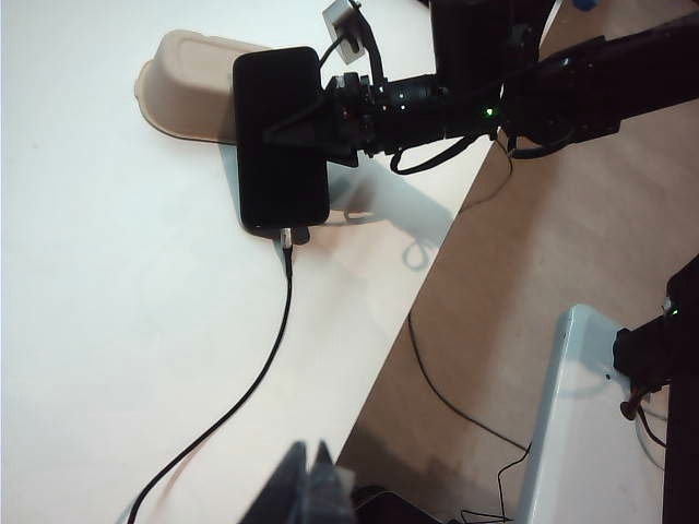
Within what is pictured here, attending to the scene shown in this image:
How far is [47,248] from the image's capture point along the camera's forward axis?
1.229 feet

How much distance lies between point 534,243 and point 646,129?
1.26 metres

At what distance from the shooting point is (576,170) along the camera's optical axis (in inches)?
81.33

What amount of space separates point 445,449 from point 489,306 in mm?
475

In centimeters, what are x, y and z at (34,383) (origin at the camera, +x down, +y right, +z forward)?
(7.9, -21.3, 32.7)

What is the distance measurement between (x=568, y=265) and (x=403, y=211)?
1385mm

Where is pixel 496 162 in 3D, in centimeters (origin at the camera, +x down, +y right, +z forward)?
(-38.6, 52.4, 189.4)

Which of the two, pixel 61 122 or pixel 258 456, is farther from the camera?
pixel 61 122

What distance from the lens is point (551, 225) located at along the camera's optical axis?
182.1 cm

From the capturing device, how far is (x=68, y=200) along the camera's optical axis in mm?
401

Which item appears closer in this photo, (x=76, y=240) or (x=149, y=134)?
(x=76, y=240)

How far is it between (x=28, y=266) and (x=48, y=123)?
14.1 centimetres

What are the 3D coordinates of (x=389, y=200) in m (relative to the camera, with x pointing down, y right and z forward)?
(-0.069, 0.033, 0.541)

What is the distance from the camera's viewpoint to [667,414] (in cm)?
53.4

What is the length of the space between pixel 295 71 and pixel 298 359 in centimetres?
25.7

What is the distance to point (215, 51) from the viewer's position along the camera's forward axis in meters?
0.48

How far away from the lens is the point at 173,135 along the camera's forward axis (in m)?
0.47

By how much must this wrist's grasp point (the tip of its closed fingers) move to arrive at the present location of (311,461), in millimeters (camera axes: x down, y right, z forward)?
(109, -26, 274)

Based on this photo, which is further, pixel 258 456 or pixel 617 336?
pixel 617 336

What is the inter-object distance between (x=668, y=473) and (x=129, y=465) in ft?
1.60

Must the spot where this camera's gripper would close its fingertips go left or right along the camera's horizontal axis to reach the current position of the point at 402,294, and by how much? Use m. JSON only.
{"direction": "right", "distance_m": 0.052}

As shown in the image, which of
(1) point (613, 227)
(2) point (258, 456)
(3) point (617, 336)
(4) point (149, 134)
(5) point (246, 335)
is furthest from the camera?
(1) point (613, 227)

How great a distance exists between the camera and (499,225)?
5.633 ft

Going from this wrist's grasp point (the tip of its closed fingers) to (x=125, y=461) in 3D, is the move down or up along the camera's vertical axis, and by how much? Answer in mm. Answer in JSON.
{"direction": "down", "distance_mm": 91}

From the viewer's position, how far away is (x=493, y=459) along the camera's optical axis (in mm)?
1259

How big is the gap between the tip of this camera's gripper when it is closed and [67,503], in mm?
287

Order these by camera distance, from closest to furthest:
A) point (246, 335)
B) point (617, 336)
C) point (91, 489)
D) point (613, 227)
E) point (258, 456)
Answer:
point (91, 489) → point (258, 456) → point (246, 335) → point (617, 336) → point (613, 227)
